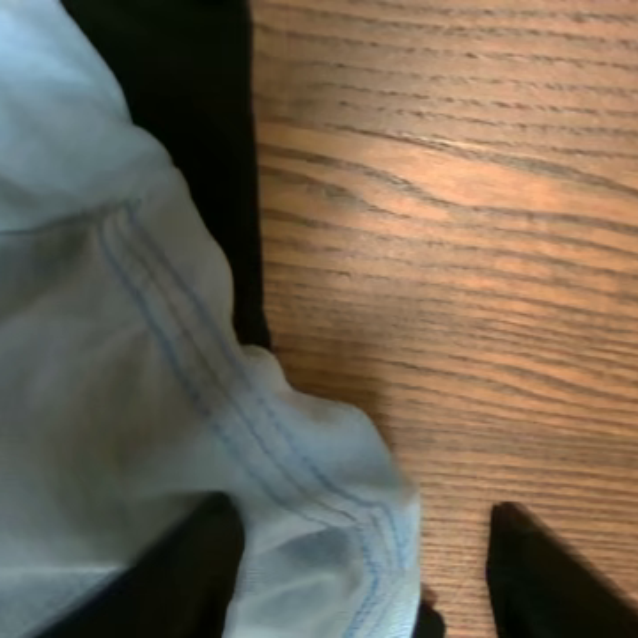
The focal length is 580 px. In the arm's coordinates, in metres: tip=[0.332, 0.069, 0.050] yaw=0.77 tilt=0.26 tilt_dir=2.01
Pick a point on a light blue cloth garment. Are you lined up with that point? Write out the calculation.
Light blue cloth garment: pixel (38, 399)
Going straight down, the gripper lands at: (343, 407)
Offset right in the image ≈ -0.071 m
Offset up in the image ≈ 0.006 m
Image right, in the arm's axes = (cos(yaw), sin(yaw)) = (cos(0.77), sin(0.77)) = (0.718, 0.696)
Image up, in the arm's axes = (-sin(yaw), cos(yaw)) = (-0.696, 0.718)
Move = offset right × image right + offset up × image up = -0.071 × (0.718, 0.696) + 0.006 × (-0.696, 0.718) = (-0.055, -0.045) m
Target = tip + move = (0.332, 0.069) + (-0.055, -0.045) = (0.277, 0.024) m
Length of the move = √((-0.055)² + (-0.045)²) = 0.071 m
Lined up (within 0.02 m)? 0.071 ≥ 0.02, so no
